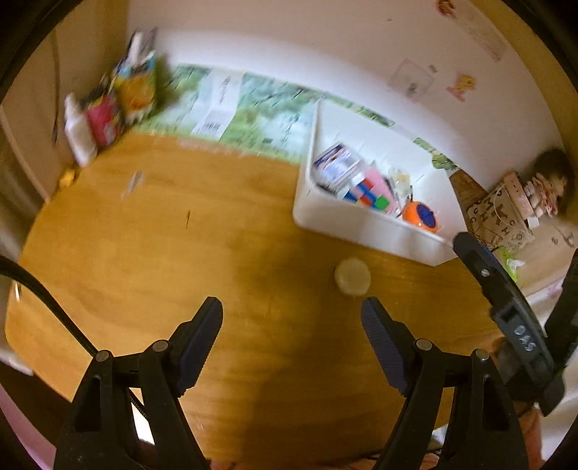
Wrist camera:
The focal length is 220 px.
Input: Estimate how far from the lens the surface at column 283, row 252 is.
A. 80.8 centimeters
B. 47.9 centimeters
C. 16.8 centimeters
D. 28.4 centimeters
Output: D
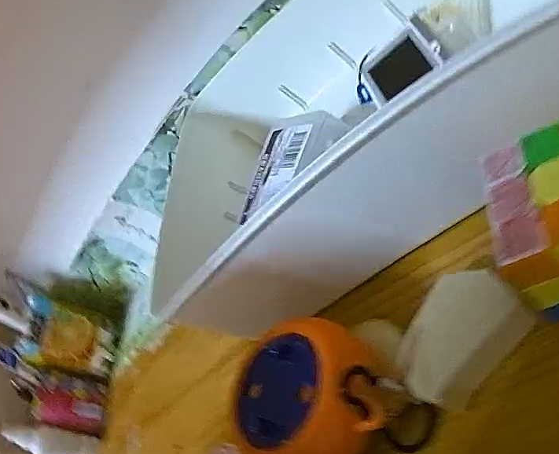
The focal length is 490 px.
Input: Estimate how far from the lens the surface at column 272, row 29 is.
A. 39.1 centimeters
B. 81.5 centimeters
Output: A
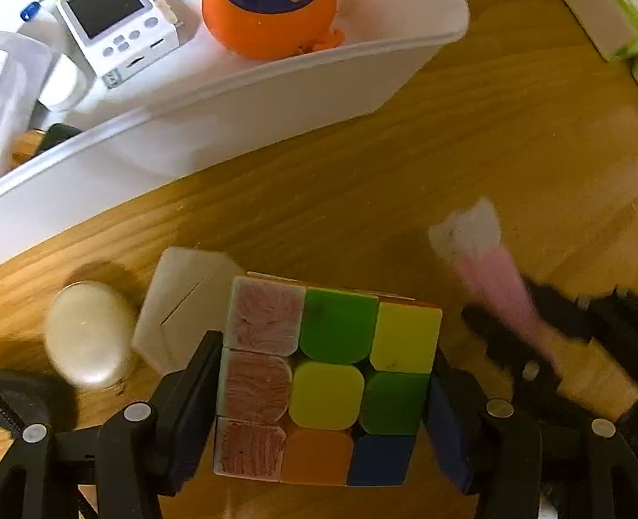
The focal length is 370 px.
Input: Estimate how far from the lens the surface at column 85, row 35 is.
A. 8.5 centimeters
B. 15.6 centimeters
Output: B
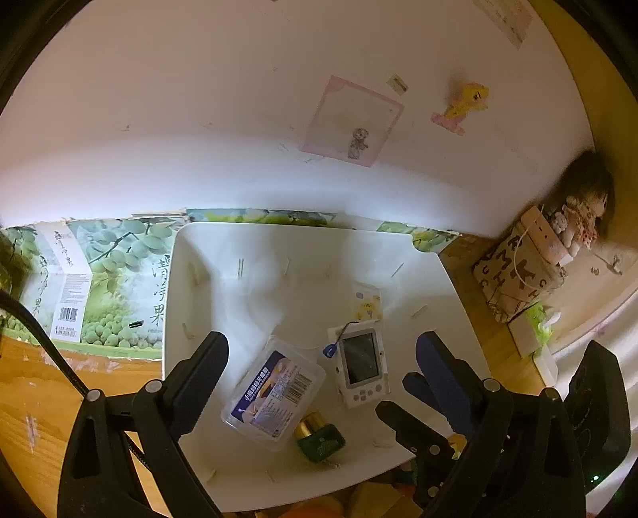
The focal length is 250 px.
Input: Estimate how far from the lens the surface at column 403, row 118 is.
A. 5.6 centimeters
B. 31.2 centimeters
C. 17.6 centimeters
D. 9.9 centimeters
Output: C
